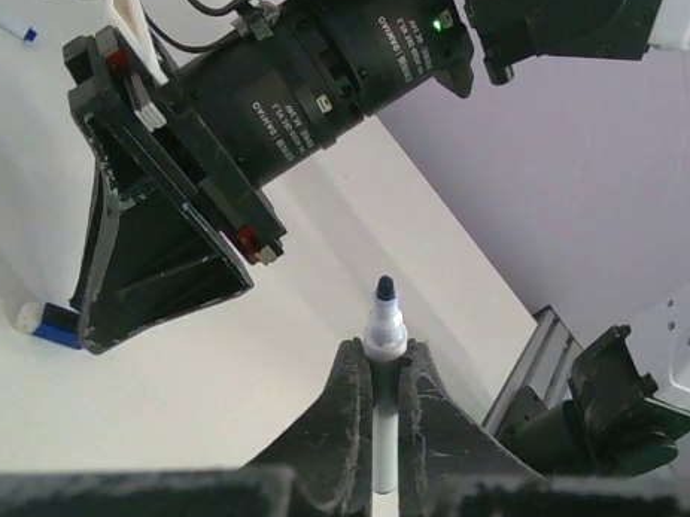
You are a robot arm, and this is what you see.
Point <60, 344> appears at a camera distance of 306 millimetres.
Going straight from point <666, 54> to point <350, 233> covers 402 millimetres.
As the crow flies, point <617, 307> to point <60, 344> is 639 millimetres.
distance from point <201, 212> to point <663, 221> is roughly 614 millimetres
